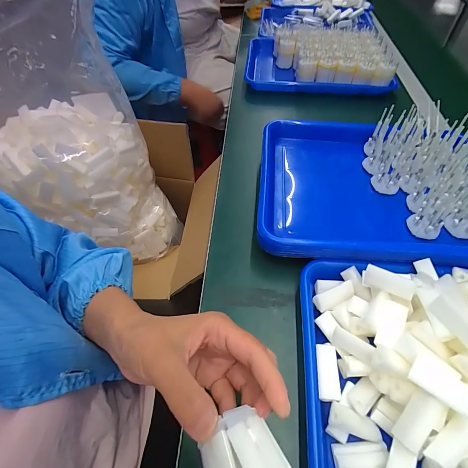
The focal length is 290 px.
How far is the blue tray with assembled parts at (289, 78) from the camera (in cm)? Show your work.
Edge pixels: (244, 71), (396, 77)
Actual size ≈ 35.9 cm
Size in the image = √((396 - 244)² + (77 - 71)²) = 152 px
Distance from the camera = focal length · actual size / size in the image = 290 · 35.9 / 152 = 68.5 cm
